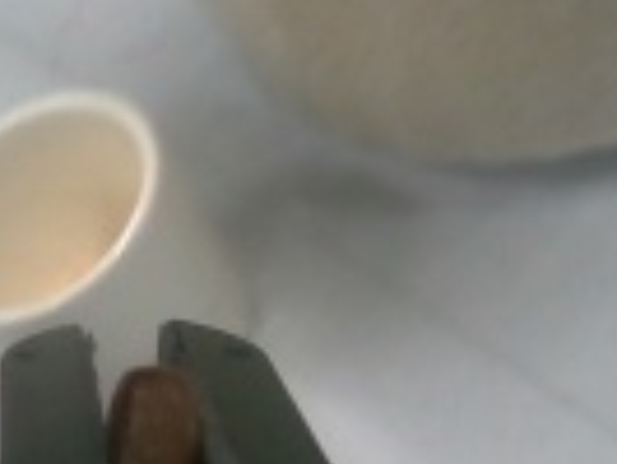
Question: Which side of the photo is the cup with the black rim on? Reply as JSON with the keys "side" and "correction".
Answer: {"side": "left", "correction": "The cup's rim is white, not black."}

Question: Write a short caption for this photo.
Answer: Gripper jaws beside a pale cup

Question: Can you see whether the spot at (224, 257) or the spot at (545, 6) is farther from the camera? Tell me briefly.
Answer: The spot at (224, 257), by depth.

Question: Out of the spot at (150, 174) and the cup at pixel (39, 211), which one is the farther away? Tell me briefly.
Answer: The cup at pixel (39, 211) sits farther back.

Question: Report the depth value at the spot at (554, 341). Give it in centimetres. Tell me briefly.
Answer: 24.9 centimeters.

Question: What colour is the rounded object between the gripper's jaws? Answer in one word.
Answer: Brown

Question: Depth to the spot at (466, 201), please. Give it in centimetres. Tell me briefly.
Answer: Maybe 27.6 centimeters.

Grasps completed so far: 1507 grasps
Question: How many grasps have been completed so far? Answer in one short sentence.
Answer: So far, 1507 grasps have been completed.

